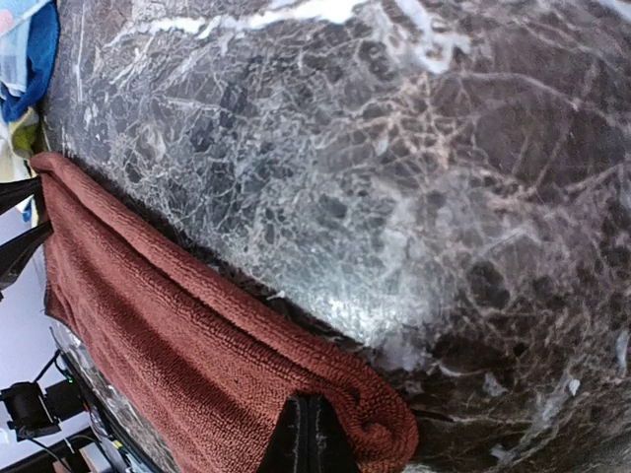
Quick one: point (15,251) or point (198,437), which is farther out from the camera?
point (15,251)
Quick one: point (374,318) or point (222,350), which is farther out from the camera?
point (222,350)
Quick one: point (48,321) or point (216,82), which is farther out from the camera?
point (48,321)
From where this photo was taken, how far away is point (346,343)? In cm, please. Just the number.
8.7
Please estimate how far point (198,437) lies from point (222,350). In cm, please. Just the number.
4.9
